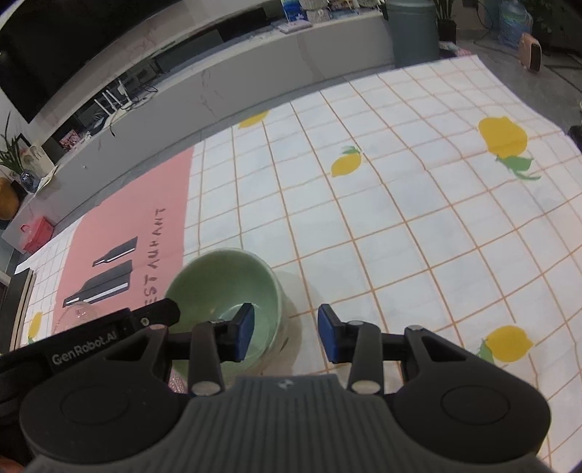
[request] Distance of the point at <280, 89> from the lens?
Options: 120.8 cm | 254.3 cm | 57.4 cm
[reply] 120.8 cm
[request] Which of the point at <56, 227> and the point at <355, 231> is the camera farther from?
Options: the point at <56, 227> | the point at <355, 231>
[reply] the point at <56, 227>
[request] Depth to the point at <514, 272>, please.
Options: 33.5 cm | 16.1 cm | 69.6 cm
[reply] 16.1 cm
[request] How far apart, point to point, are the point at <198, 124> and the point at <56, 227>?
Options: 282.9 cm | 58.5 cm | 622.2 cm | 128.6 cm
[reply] 128.6 cm
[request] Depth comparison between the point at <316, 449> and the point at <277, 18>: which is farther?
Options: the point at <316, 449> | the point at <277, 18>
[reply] the point at <277, 18>
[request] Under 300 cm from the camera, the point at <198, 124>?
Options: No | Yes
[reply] Yes
